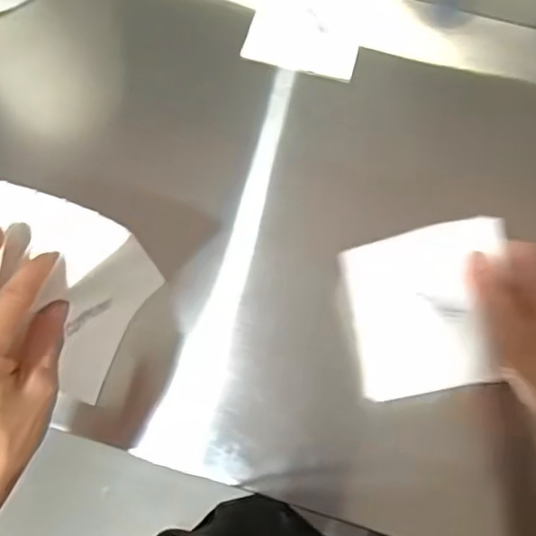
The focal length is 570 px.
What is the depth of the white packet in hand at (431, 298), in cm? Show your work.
Edge pixels: (422, 227), (422, 395)
Actual span ≈ 12.6 cm
Span in the image = 395 - 227 = 168 px
Distance from the camera = focal length · actual span / span in the image = 570 · 12.6 / 168 = 42.8 cm
